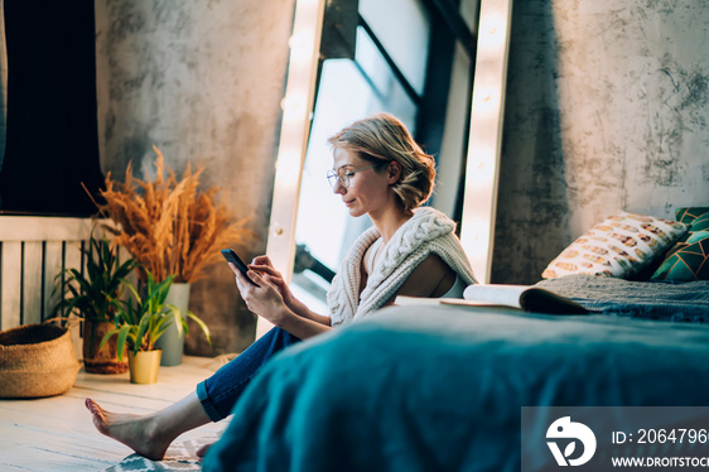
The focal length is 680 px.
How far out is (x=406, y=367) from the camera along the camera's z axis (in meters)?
0.82

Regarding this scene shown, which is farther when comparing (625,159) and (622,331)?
(625,159)

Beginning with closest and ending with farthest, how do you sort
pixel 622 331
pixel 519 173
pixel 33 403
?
pixel 622 331, pixel 33 403, pixel 519 173

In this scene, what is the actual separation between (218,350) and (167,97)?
1.44 metres

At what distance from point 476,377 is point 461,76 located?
2.36 m

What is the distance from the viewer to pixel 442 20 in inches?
119

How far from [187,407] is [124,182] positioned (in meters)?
2.35

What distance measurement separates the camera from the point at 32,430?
2217 mm

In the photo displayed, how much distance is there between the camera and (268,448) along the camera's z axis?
817 millimetres

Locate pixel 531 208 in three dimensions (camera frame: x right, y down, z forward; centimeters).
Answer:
(79, -12, 308)

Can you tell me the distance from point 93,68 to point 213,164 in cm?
88

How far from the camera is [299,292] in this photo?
315 cm

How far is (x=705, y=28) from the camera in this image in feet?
9.23

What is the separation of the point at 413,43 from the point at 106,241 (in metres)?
1.78

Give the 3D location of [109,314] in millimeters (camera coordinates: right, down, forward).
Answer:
(-1188, 381, 3207)

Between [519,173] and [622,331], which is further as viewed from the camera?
[519,173]

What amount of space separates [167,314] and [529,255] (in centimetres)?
169

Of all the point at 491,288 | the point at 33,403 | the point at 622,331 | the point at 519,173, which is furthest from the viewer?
the point at 519,173

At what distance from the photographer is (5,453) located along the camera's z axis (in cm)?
197

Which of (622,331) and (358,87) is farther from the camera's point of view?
(358,87)

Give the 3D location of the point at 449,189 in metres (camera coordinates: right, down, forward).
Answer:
(0.41, -0.20, 2.93)

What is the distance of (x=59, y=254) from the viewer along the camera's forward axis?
11.0 ft

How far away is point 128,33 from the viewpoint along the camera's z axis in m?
3.88
